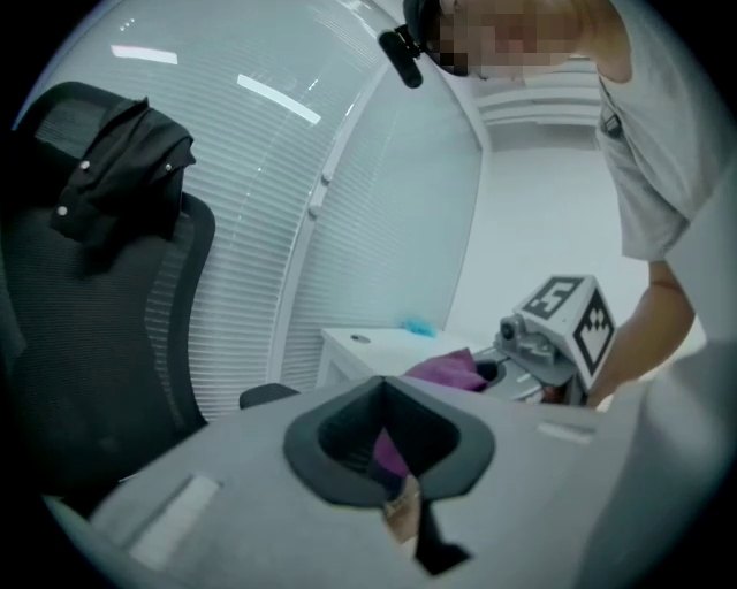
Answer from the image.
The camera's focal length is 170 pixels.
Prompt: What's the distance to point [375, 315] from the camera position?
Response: That's 29.0 in.

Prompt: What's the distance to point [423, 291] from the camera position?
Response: That's 37.0 in.

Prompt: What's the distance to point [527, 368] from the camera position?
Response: That's 4.4 in.

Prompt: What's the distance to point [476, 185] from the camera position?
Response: That's 46.2 in.

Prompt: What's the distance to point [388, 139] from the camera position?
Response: That's 22.6 in.

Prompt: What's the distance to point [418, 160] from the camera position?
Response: That's 27.7 in.

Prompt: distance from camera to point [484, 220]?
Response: The camera is 48.7 in from point [484, 220].

